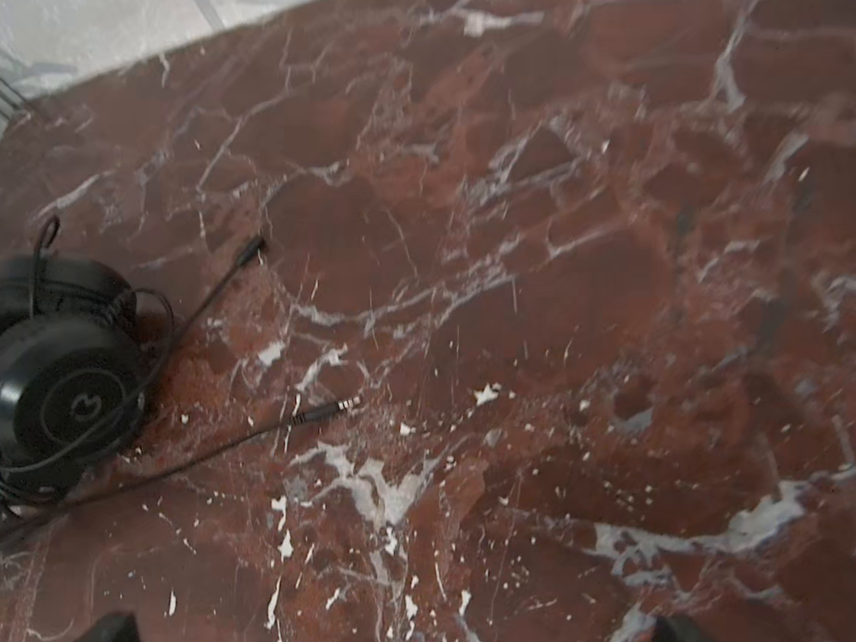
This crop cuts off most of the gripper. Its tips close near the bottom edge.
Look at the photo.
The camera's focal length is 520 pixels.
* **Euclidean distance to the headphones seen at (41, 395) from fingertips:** 12.1 inches
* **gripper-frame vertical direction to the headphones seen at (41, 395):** down
